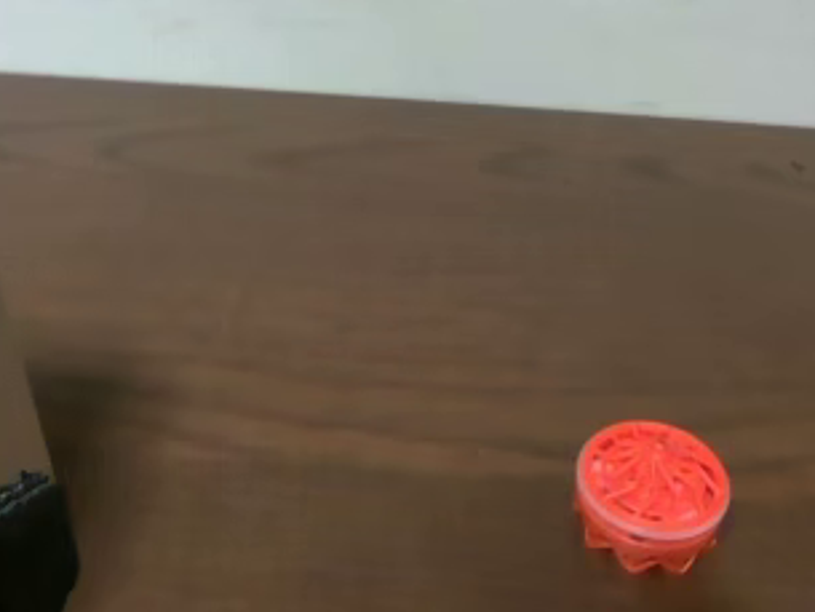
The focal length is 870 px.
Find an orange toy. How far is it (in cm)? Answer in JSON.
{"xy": [653, 477], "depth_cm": 29.5}
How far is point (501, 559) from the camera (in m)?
0.29
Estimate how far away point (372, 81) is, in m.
0.60
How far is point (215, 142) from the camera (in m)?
0.54
